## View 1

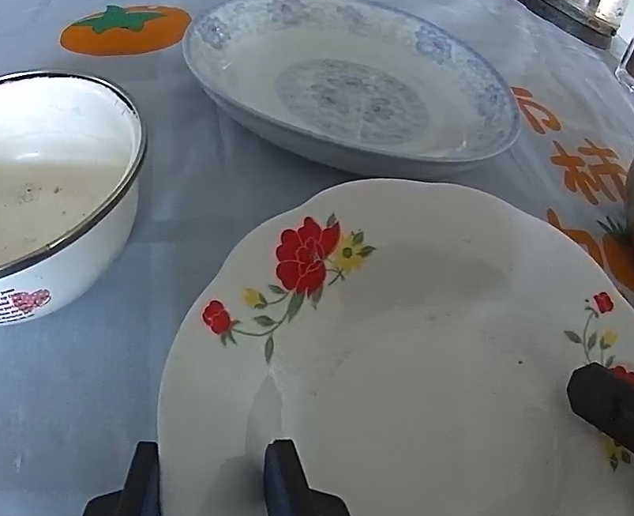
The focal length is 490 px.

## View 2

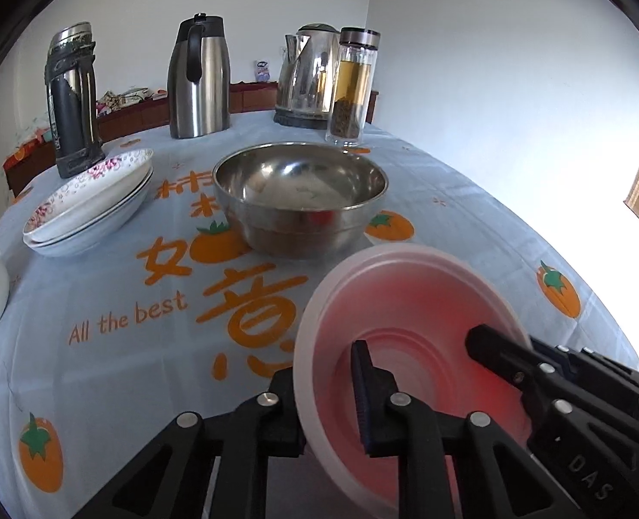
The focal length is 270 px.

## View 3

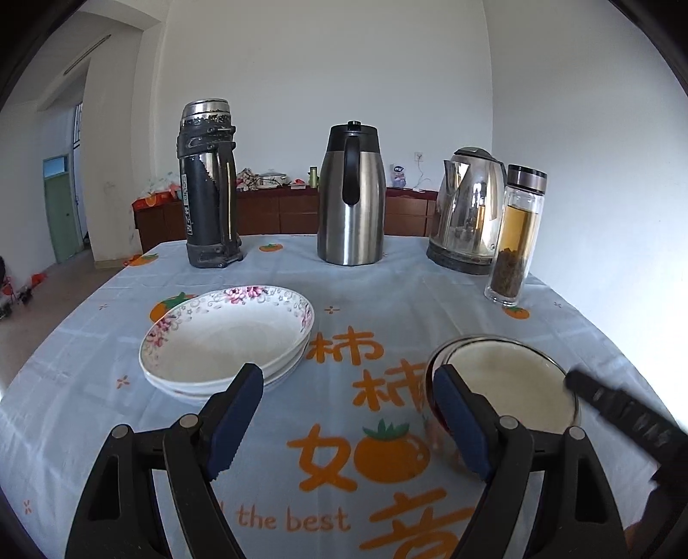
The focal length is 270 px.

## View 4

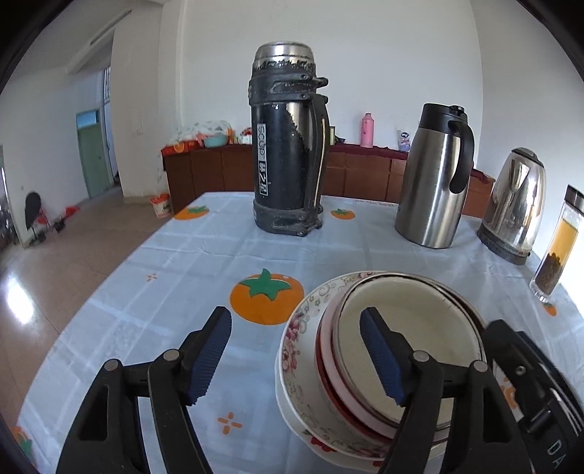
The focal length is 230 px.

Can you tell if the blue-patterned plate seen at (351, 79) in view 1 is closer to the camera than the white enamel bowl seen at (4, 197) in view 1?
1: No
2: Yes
1
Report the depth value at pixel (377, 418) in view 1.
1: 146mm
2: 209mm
1
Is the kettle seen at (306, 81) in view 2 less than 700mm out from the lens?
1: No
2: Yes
2
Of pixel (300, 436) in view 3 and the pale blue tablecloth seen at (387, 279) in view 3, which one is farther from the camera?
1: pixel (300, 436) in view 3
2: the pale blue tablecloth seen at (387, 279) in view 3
2
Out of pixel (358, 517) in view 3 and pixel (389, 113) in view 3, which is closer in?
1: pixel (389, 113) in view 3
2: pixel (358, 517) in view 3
2
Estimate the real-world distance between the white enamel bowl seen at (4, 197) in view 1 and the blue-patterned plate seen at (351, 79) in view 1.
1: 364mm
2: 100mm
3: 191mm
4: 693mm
3
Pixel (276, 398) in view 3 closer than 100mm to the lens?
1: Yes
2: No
2
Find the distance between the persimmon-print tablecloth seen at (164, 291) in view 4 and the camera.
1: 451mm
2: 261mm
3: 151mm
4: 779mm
2
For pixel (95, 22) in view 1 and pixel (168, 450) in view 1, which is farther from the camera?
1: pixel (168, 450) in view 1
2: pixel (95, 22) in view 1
2
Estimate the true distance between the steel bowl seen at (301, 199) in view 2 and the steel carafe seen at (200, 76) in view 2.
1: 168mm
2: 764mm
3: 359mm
3
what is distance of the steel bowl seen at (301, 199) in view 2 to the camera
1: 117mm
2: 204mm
2
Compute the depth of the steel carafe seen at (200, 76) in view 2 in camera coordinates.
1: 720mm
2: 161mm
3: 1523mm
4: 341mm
4
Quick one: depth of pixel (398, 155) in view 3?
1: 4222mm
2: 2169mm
2
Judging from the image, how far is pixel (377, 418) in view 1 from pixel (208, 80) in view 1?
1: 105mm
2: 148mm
2
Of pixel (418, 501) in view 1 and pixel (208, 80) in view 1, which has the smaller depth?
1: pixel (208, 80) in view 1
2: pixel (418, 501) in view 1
2
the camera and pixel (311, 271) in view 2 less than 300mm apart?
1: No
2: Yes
2
